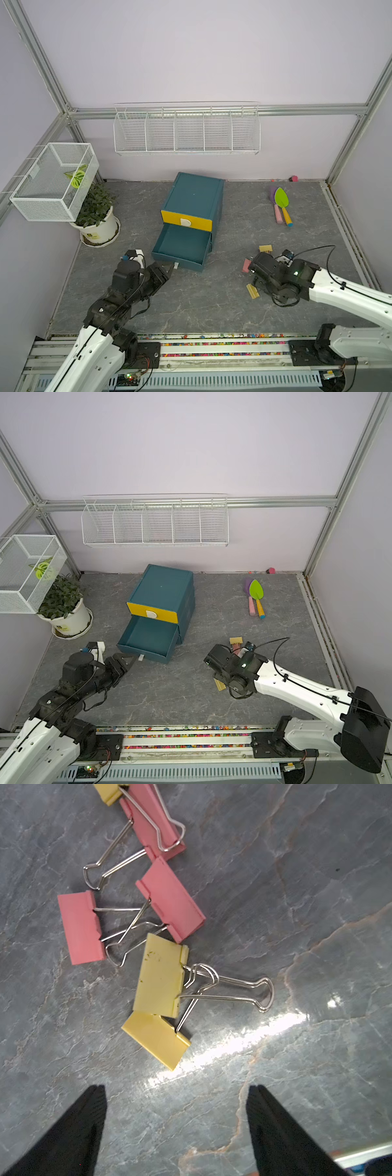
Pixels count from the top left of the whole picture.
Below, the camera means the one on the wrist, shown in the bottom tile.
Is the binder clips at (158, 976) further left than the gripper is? yes
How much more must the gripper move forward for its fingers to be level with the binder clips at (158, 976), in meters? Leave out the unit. 0.074
